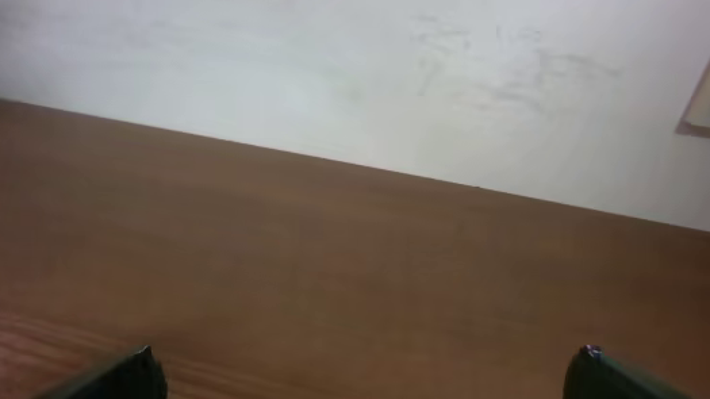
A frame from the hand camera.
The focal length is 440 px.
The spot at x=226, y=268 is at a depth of 39cm.
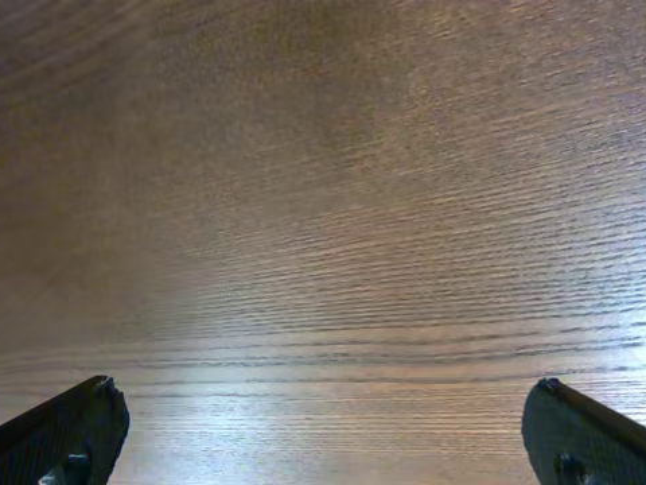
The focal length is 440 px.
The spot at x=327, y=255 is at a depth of 19cm.
